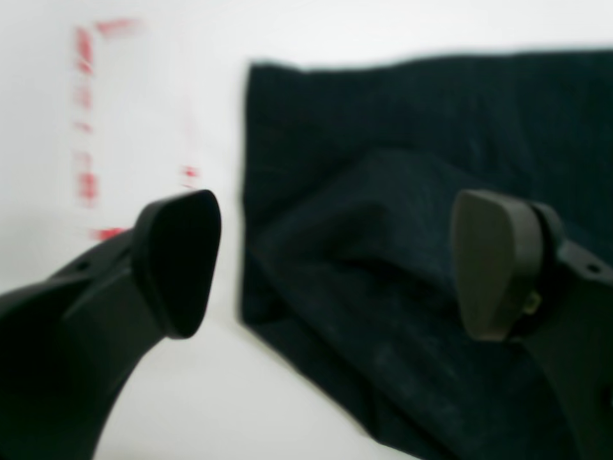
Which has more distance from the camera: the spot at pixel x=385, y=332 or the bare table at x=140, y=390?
the bare table at x=140, y=390

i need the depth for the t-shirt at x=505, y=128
roughly 19.2 cm

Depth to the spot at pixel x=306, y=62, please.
roughly 22.4 cm

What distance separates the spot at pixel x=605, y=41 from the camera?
roughly 17.9 cm

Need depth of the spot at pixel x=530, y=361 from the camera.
roughly 17.7 cm

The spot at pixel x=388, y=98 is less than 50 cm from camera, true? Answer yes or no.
yes

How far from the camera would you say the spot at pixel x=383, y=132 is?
roughly 20.9 cm

